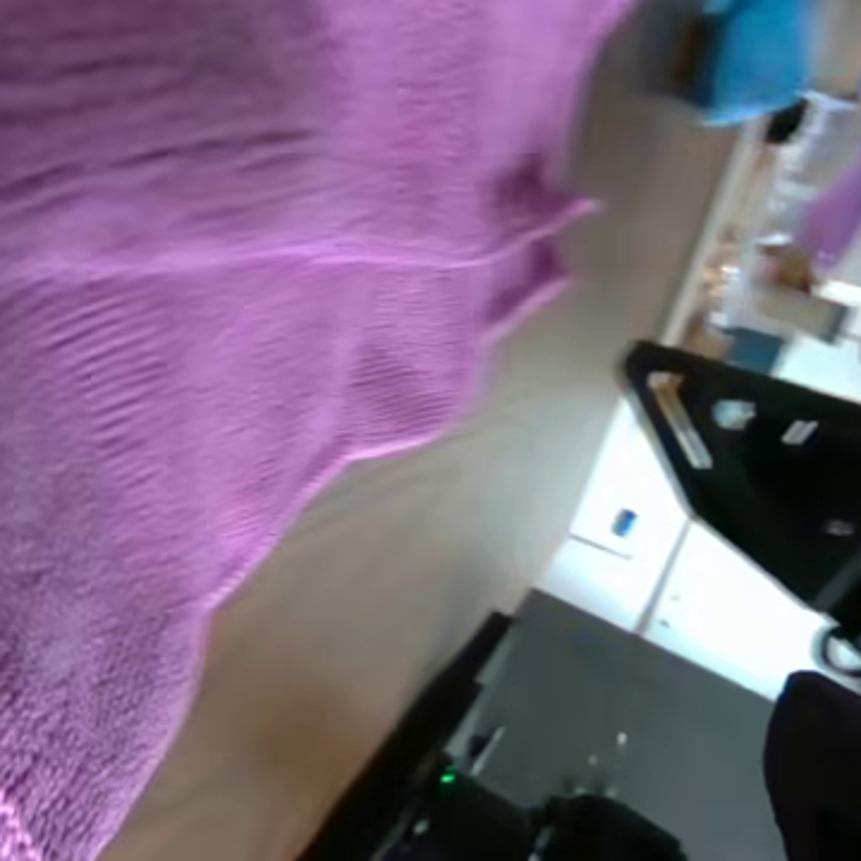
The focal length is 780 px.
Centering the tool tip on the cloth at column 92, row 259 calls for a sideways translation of 1.5 inches to the left.
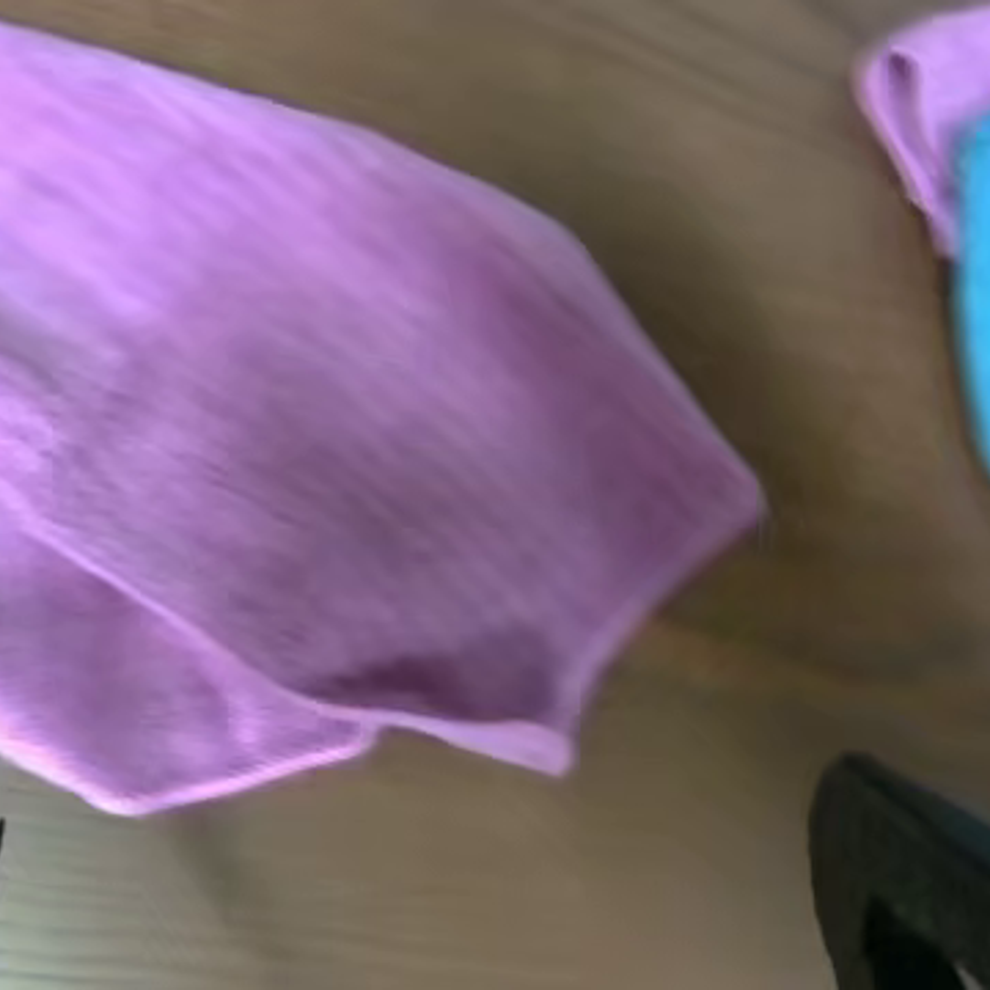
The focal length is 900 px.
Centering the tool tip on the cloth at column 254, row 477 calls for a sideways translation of 1.5 inches to the left.
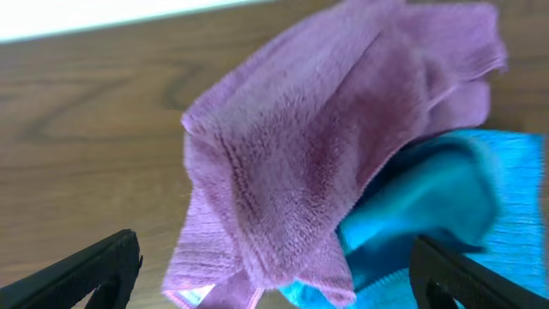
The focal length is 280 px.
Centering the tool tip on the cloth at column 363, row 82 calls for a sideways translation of 2.4 inches to the right.
